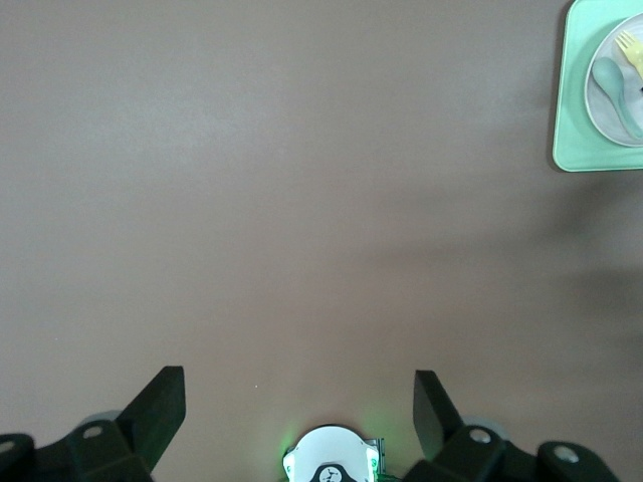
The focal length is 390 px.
closer to viewer point column 626, row 435 vs point column 65, row 250 = point column 65, row 250
point column 601, row 352 vs point column 564, row 22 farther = point column 601, row 352
point column 601, row 352 to point column 582, row 403 straight line (centimetres) = 11
point column 133, row 388 camera depth (centimetres) = 73
Distance (point column 133, row 388, point column 293, row 309) (centimetres) = 34
point column 293, row 309 camera range (centimetres) = 70
point column 582, row 403 distance from viewpoint (centimetres) = 76
est. distance point column 564, row 22 to point column 626, row 435 (centimetres) = 78
